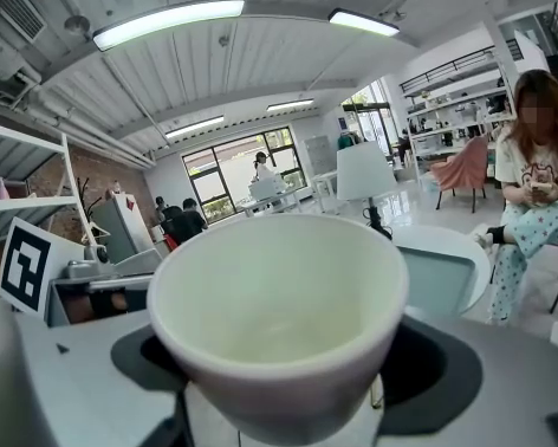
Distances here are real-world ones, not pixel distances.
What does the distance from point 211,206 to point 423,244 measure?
4772mm

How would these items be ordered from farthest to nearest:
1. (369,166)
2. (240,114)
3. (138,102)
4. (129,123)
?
1. (240,114)
2. (129,123)
3. (138,102)
4. (369,166)

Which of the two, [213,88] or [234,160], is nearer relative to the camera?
[213,88]

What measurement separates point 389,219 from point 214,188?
13.507 feet

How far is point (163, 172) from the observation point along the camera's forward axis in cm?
410.3

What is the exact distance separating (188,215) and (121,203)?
91.0cm

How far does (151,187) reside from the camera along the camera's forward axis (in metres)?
4.043

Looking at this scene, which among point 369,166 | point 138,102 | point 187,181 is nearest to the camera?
point 369,166

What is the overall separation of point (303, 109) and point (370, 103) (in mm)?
1997

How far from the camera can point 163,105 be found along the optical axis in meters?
2.397

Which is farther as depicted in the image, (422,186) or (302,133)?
(302,133)

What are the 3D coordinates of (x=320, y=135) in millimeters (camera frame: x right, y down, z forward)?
(1234, -2591, 4850)

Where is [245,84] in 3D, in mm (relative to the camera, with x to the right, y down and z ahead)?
(-625, -2531, 2733)

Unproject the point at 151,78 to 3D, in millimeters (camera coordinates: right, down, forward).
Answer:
(-1695, -1899, 1665)

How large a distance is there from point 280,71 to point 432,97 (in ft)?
8.796

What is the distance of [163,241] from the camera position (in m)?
2.712

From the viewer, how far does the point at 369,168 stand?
19.78 inches

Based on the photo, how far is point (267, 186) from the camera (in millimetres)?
2251

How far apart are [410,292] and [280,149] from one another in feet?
16.052

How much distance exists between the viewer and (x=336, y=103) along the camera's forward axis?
14.102 ft

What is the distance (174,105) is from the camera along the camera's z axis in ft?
8.363

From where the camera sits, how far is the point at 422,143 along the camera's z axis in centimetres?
246.1

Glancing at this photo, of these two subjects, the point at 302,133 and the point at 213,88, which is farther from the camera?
the point at 302,133
